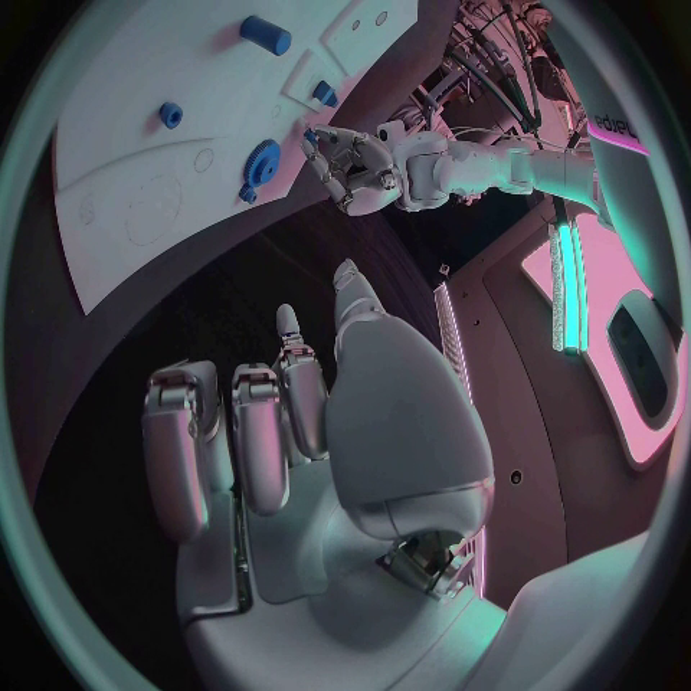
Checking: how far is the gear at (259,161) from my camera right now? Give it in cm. 19.6cm
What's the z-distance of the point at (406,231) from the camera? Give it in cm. 259.5cm
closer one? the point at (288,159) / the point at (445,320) the point at (288,159)
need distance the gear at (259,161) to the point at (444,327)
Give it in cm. 295.0cm
